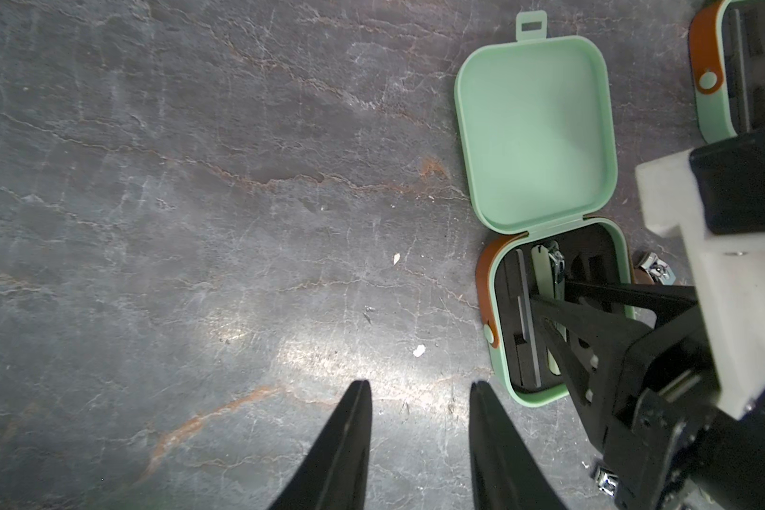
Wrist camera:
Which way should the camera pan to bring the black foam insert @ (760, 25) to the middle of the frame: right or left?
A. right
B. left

A

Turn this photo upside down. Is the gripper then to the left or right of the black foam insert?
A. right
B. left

A

